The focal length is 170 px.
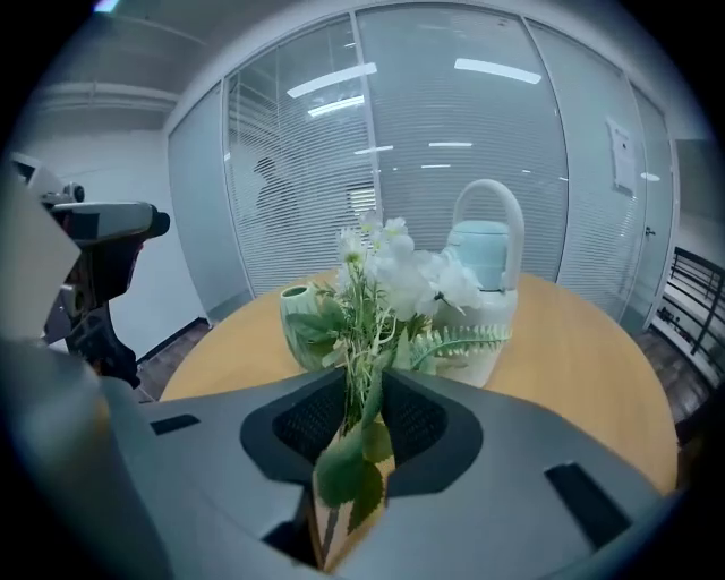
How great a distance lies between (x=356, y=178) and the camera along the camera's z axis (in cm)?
77.1

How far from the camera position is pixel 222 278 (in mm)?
1330

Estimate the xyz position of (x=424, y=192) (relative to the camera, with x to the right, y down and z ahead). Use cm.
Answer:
(29.0, -45.0, 72.4)

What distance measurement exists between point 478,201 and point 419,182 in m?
0.29

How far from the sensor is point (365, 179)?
0.76m

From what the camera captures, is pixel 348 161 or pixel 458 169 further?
pixel 348 161

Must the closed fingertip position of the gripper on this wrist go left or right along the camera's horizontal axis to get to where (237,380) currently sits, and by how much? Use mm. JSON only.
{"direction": "left", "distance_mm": 183}

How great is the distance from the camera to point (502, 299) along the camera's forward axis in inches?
4.52

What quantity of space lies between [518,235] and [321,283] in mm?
538

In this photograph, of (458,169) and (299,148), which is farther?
(299,148)

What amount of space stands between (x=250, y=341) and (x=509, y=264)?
1.329ft

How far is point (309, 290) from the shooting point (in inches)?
7.18

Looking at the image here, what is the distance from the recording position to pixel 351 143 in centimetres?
69.9

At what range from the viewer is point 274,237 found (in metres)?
1.01

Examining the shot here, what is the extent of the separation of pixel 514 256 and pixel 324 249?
95.2cm

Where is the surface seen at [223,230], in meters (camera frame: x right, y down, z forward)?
(-1.132, -0.462, 1.131)

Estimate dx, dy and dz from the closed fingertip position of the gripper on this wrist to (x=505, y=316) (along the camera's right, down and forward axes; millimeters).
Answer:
(125, -29, 10)

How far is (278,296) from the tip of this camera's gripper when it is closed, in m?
0.49

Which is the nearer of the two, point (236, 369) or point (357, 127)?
point (236, 369)

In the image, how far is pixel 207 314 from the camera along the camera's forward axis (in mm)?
1652

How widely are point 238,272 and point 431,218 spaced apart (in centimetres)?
147.2

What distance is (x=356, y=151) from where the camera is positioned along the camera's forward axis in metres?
0.71

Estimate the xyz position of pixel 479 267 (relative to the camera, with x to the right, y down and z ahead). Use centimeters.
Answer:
(8.9, -1.5, 11.6)

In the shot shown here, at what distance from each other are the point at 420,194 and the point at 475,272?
772 millimetres

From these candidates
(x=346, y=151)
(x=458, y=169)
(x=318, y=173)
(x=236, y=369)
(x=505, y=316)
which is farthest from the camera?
(x=318, y=173)

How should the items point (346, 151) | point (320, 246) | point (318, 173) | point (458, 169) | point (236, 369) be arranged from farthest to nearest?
1. point (320, 246)
2. point (318, 173)
3. point (346, 151)
4. point (458, 169)
5. point (236, 369)

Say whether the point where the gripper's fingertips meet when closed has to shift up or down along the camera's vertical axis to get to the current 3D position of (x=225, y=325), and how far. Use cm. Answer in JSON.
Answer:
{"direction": "down", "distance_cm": 4.6}
